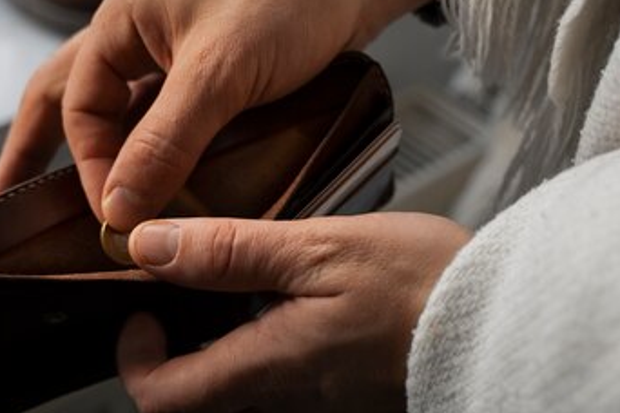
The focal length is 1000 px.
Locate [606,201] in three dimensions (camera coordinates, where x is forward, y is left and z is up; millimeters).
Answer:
(372, -110, 2)

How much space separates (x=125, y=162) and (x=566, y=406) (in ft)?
0.70

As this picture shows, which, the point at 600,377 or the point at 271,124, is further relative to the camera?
the point at 271,124

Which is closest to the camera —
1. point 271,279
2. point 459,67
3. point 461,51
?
point 271,279

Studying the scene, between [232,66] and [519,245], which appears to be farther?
[232,66]

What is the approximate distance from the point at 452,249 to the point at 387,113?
0.26 ft

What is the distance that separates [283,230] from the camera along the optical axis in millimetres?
433

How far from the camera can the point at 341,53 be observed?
51cm

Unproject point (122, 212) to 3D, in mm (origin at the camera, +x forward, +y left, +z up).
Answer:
(436, 83, -3)

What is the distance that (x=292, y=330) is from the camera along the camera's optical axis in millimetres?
441

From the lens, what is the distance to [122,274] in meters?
0.43

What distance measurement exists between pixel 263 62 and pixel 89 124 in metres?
0.09

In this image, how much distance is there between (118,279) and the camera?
1.41ft

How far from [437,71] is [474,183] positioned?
0.62ft

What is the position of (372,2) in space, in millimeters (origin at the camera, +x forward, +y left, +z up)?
(547, -34, 110)

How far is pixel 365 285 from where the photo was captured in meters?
0.43

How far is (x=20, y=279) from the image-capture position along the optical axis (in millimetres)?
400

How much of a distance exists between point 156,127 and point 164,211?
4 centimetres

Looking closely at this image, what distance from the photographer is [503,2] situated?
0.54m

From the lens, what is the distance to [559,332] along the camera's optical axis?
1.19 ft

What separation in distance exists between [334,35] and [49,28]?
23 cm

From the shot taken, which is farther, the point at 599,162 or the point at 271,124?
the point at 271,124

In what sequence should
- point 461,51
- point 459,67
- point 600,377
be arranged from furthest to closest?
point 459,67, point 461,51, point 600,377
